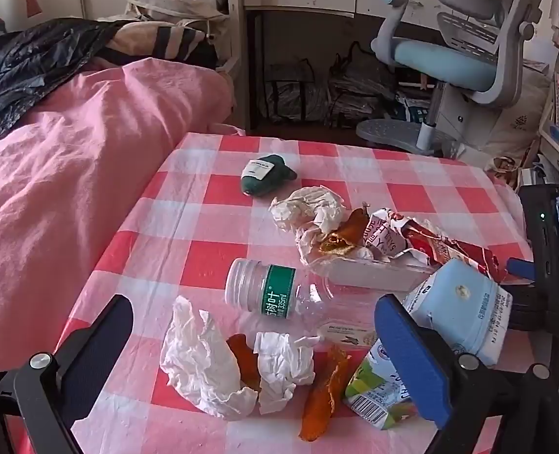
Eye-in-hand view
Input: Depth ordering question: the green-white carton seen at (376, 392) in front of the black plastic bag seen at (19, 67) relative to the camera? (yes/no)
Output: yes
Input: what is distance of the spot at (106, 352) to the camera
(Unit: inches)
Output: 3
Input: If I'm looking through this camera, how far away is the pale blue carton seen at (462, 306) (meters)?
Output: 0.11
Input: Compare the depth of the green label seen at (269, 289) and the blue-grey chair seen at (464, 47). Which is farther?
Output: blue-grey chair
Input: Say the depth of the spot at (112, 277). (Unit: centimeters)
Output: 24
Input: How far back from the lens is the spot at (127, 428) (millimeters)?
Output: 154
